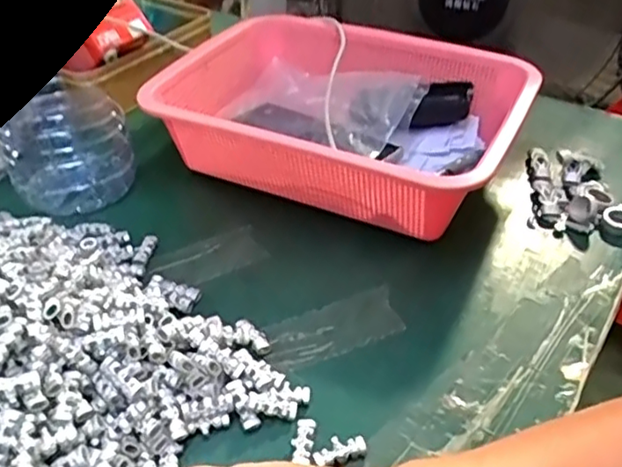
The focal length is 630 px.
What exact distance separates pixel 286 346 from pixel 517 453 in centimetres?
16.8

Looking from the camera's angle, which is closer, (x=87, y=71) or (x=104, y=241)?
(x=104, y=241)

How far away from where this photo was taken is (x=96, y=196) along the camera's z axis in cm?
54.2

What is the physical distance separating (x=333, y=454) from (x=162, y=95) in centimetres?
33.2

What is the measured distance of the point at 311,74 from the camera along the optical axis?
626 millimetres

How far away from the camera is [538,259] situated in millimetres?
478

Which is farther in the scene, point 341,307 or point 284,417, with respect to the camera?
point 341,307

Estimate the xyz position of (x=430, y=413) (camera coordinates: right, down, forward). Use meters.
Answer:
(0.072, 0.108, 0.377)

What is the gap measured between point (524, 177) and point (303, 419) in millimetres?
316

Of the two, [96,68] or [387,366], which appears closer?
[387,366]

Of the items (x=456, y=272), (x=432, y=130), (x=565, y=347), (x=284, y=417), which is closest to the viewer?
(x=284, y=417)

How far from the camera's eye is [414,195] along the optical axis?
44.2cm

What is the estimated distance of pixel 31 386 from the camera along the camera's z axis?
32.9 cm

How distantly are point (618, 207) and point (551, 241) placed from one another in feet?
0.214

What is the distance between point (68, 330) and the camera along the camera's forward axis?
0.367 meters

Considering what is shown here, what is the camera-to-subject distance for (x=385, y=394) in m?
0.389

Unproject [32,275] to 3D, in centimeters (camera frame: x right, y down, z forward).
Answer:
(-17.7, 2.7, 39.8)

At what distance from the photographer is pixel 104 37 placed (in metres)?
0.588

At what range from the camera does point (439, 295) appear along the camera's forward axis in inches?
17.75

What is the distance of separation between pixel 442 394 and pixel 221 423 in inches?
5.35

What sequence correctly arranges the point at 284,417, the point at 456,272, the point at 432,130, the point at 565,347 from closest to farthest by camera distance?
the point at 284,417
the point at 565,347
the point at 456,272
the point at 432,130

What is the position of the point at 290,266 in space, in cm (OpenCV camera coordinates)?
(-1.5, 2.5, 47.6)

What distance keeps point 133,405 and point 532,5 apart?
2.448 feet
